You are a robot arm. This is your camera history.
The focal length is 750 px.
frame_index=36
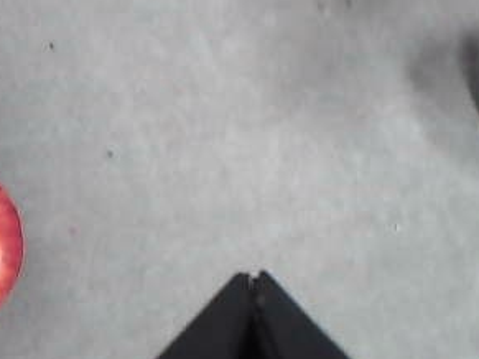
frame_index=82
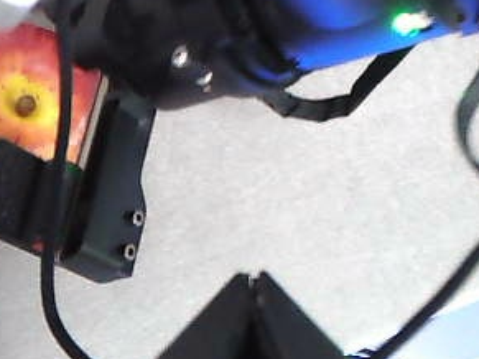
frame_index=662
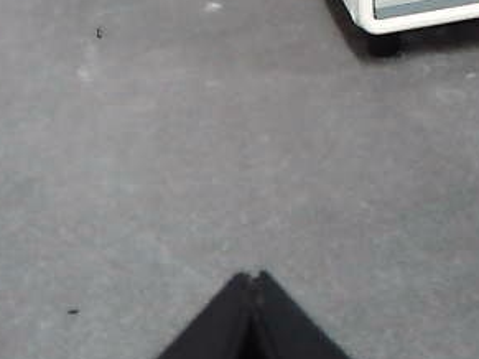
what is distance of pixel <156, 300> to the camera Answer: 282 millimetres
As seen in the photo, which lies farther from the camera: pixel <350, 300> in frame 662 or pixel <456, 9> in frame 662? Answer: Pixel <456, 9> in frame 662
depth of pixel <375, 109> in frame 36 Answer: 496 millimetres
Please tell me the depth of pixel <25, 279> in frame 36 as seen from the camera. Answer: 369 millimetres
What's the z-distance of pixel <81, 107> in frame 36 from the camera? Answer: 413 millimetres
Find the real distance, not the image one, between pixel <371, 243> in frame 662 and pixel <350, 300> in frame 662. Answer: 31 millimetres
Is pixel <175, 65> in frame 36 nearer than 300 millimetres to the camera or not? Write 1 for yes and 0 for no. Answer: 0
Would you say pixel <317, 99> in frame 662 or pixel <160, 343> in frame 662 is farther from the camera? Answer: Pixel <317, 99> in frame 662
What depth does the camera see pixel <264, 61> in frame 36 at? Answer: 474 millimetres
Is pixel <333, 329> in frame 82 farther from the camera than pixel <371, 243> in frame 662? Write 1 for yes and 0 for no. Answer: 1
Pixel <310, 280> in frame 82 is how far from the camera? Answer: 379 millimetres
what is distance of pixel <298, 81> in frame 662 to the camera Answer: 391 millimetres
